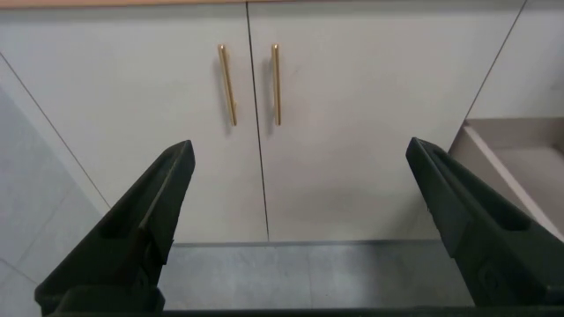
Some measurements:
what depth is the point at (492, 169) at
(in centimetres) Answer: approximately 51.5 centimetres
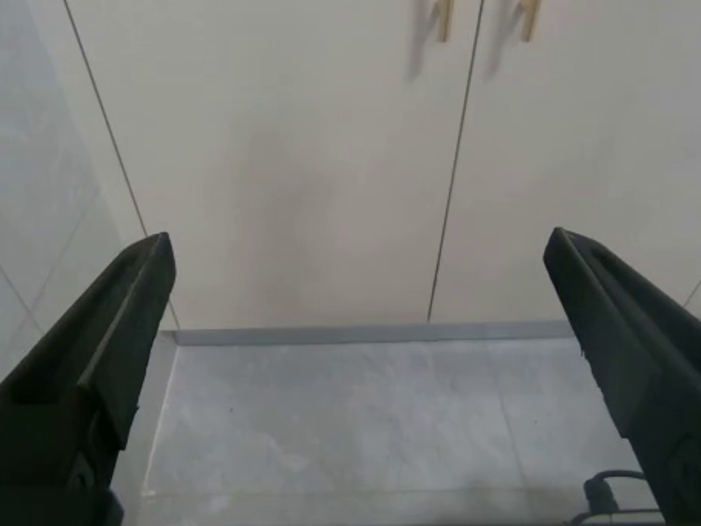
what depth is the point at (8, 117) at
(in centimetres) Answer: approximately 42.4 centimetres
